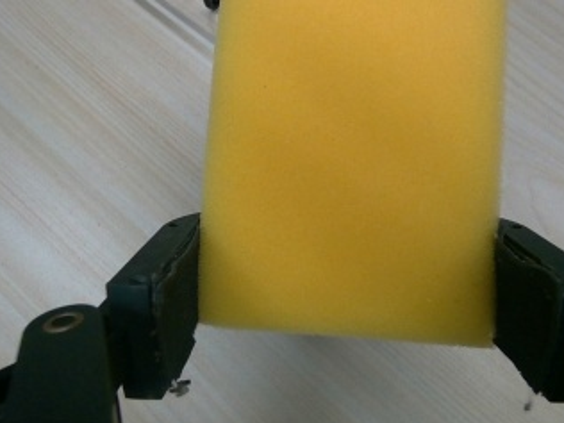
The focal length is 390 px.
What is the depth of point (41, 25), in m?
0.214
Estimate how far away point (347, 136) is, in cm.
8.7
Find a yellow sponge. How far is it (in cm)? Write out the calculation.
Location: (348, 227)
Endpoints: (207, 161), (496, 172)
Size in the image = sqrt((496 - 207)**2 + (172 - 161)**2) = 289 px
Physical size ~ 6.5 cm
Distance from the camera = focal length * physical size / size in the image = 390 * 6.5 / 289 = 8.8 cm
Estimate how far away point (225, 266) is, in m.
0.088
